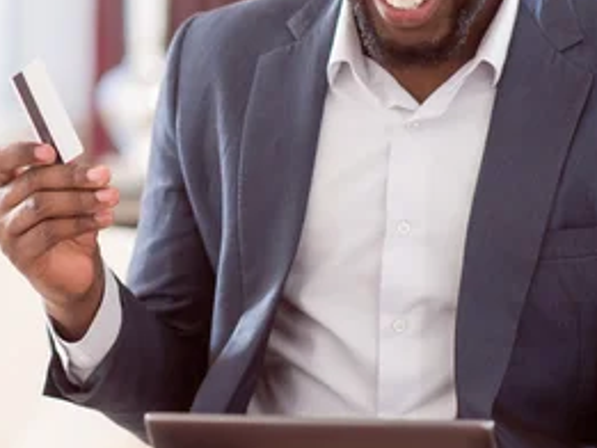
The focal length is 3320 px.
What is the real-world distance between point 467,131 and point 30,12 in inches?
212

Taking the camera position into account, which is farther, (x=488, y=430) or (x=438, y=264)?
(x=438, y=264)

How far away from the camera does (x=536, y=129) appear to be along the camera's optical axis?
312 cm

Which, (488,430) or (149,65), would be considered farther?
(149,65)

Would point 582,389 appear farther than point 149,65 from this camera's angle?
No

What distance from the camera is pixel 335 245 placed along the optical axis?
3.25m

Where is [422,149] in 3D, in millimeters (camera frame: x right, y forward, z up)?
(119, 3220, 72)

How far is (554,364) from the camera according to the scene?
3097 mm

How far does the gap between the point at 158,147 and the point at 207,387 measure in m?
0.37

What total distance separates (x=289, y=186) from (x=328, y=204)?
5cm

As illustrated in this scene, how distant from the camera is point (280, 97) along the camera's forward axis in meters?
3.33

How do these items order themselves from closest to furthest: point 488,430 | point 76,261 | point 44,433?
point 488,430
point 76,261
point 44,433

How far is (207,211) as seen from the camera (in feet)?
11.0

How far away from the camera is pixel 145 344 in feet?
10.6

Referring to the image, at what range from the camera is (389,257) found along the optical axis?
317 centimetres

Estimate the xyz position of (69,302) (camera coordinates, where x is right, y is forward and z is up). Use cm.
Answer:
(-21, 307, -7)

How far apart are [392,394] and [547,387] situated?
16 centimetres

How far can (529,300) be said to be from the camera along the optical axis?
3074mm

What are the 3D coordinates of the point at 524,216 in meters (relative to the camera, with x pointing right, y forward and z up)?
(0.21, 3.07, 0.01)

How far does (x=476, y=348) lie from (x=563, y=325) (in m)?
0.10

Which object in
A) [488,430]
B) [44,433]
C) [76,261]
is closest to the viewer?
[488,430]

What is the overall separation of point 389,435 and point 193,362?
0.88 m

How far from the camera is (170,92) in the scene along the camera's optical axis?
136 inches
